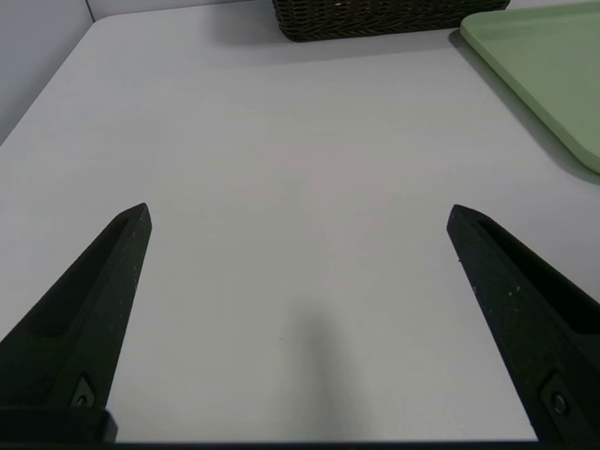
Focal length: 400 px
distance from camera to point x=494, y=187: 261 mm
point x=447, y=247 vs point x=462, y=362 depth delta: 47 mm
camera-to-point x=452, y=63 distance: 383 mm
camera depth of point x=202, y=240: 237 mm
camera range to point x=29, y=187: 277 mm
